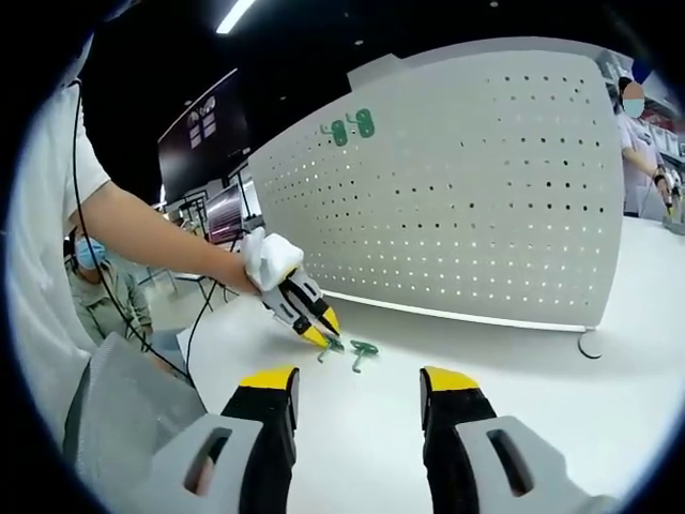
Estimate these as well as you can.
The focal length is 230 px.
camera to pixel 264,398 distance pls
Roughly is fine. Don't use digits.
Seventy-four millimetres.
camera to pixel 360,455 distance pls
Roughly is fine. Don't use digits.
One hundred sixty-seven millimetres.
camera to pixel 286,97 distance pls
Roughly is fine. Don't use digits.
Two thousand six hundred seventy-two millimetres.
camera to pixel 497,118 distance pls
Roughly is fine. Don't use digits.
One hundred eighty millimetres.
